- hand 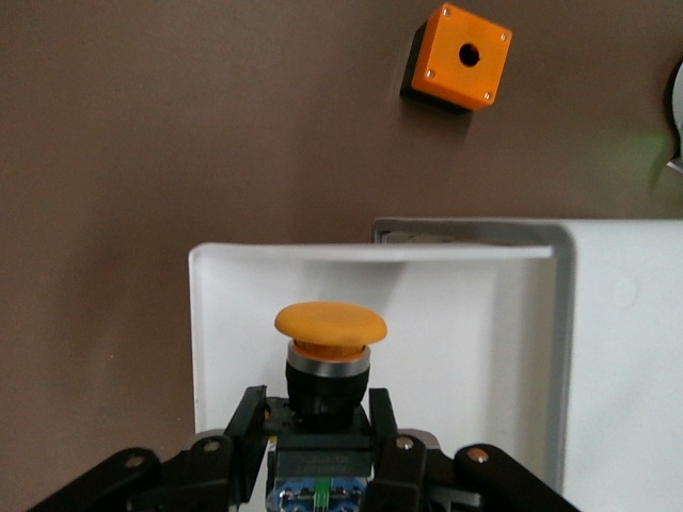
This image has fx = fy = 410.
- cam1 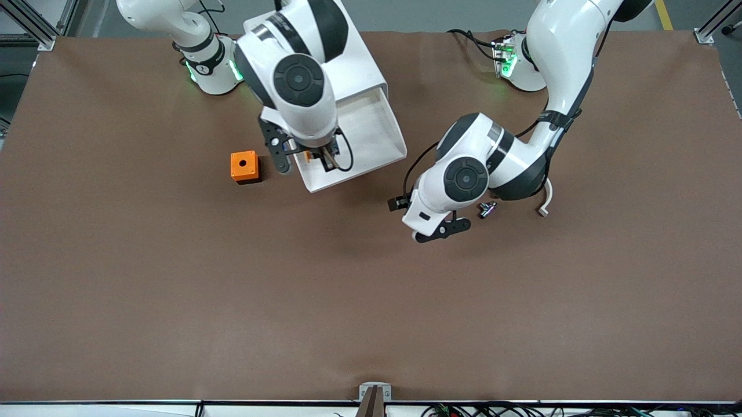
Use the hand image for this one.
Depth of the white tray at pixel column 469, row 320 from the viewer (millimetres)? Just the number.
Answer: 247
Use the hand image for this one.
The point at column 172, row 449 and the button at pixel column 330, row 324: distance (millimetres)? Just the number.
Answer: 382
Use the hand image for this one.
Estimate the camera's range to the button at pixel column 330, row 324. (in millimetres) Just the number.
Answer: 143
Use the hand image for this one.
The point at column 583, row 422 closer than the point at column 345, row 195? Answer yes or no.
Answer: Yes.
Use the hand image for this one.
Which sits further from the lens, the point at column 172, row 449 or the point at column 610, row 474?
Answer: point at column 172, row 449
